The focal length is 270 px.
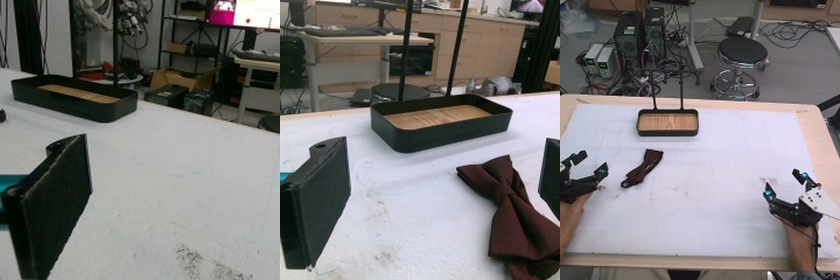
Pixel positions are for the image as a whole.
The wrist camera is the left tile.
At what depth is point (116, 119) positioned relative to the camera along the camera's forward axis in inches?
16.23

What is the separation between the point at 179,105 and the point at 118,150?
1.51 meters

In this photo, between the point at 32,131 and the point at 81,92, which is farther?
the point at 81,92

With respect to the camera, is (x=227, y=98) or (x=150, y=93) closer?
(x=150, y=93)

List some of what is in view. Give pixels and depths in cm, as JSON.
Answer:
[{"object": "black tray", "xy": [73, 100], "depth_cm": 40.7}]

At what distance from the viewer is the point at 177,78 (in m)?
2.41

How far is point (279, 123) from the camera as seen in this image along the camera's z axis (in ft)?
3.61

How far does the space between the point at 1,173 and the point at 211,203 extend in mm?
195

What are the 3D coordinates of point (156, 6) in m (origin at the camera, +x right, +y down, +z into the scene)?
(0.188, -1.511, 3.044)

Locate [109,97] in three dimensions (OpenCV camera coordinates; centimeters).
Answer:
(-5.1, -7.5, 48.4)

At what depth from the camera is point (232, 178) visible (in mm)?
273

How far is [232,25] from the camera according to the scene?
62.28 inches

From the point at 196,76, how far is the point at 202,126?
2.25 meters

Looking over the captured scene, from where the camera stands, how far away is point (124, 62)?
9.801ft

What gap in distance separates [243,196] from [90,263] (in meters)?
0.15

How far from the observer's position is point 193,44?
2847 mm

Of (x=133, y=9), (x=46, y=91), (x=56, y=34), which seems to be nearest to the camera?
(x=46, y=91)

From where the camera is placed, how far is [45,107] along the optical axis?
1.443ft
